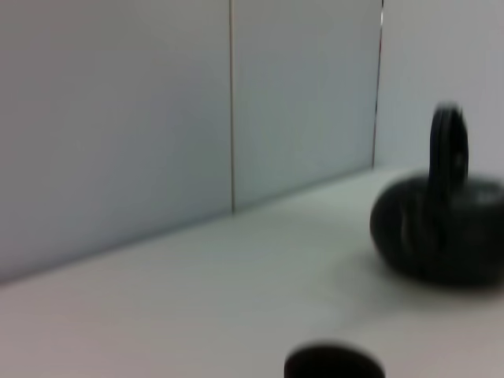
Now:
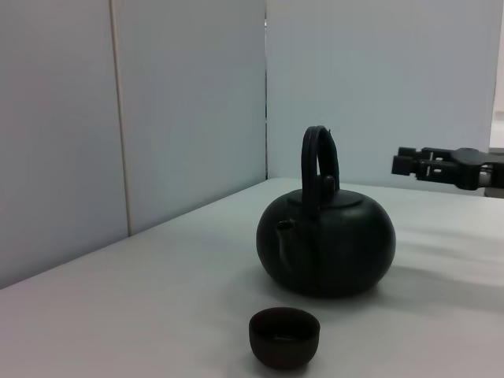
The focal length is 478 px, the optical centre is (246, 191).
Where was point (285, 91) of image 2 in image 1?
[400, 75]
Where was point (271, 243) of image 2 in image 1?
[389, 226]
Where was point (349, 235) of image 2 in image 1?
[482, 222]
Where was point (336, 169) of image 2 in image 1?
[467, 154]
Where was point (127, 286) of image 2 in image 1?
[235, 258]
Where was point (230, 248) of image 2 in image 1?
[337, 231]
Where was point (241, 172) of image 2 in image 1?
[347, 158]
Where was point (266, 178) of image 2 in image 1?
[372, 167]
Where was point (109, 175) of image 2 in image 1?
[220, 150]
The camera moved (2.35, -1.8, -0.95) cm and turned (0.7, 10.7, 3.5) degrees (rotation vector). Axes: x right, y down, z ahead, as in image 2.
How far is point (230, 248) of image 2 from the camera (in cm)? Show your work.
Same point in image 1: (337, 231)
Lens distortion: small
Without the rotation = (337, 231) rotated by (-0.7, -10.7, -3.5) degrees = (249, 233)
Shift in x = 249 - 230 = 19 px
Pixels from centre = 249 - 246 = 3 px
Depth = (focal length * move right - pixels from centre * move ahead) / shift = (478 * 2.35 - 3 * (-0.95)) / 19 = (1123.3 - (-2.85)) / 19 = 1126.15 / 19 = 59.3 cm
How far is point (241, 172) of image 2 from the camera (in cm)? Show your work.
Same point in image 1: (347, 158)
Lens distortion: small
Without the rotation = (347, 158) rotated by (-0.7, -10.7, -3.5) degrees = (254, 161)
Shift in x = 254 - 241 = 13 px
Pixels from centre = 254 - 246 = 8 px
Depth = (focal length * move right - pixels from centre * move ahead) / shift = (478 * 2.35 - 8 * (-0.95)) / 13 = (1123.3 - (-7.6)) / 13 = 1130.9 / 13 = 87.0 cm
